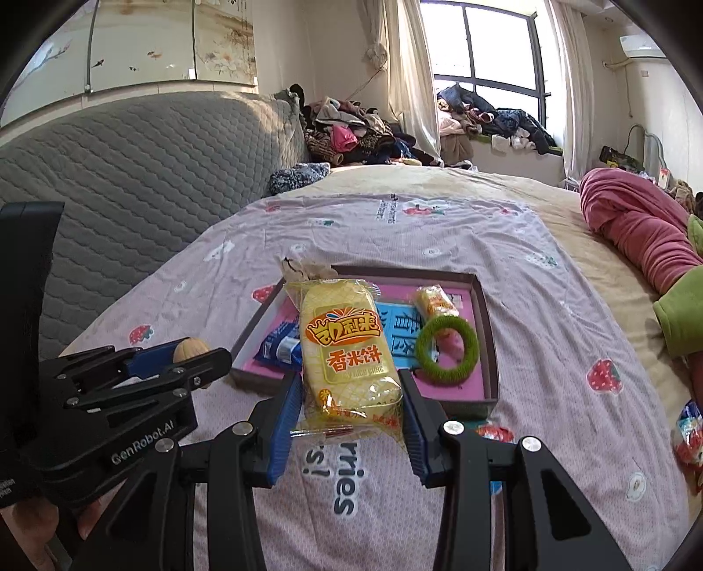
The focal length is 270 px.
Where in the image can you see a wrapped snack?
[688, 431]

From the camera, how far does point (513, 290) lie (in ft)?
1.25

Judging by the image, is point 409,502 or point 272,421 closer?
point 272,421

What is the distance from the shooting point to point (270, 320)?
383mm

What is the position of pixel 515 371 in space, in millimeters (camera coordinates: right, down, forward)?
(195, 76, 268)

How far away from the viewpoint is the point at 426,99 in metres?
1.79

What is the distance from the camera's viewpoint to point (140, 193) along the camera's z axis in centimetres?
54.8

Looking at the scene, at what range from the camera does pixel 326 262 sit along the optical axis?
1.631 ft

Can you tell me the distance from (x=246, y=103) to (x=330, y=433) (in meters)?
1.47

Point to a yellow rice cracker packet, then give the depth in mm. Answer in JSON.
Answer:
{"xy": [347, 352], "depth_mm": 114}

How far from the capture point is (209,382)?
13.9cm

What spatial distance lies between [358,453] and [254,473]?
18.5 cm

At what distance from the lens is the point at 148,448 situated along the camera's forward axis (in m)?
0.07

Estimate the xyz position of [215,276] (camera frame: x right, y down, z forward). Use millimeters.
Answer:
(-274, -63, 507)

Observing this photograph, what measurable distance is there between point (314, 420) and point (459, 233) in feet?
1.78

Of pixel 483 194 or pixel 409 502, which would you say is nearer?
pixel 409 502

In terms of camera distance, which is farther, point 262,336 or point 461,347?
point 262,336

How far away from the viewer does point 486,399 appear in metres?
0.24
